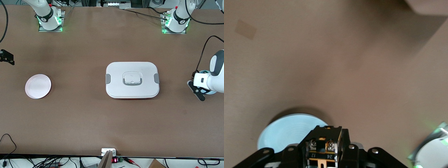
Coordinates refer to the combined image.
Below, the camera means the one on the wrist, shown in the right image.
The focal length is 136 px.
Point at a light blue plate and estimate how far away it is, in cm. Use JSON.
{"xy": [288, 131], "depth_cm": 34.6}
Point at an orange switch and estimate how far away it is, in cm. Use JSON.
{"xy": [325, 135], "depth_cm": 12.3}
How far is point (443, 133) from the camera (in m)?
0.515
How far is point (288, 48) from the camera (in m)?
0.273
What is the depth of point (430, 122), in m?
0.474
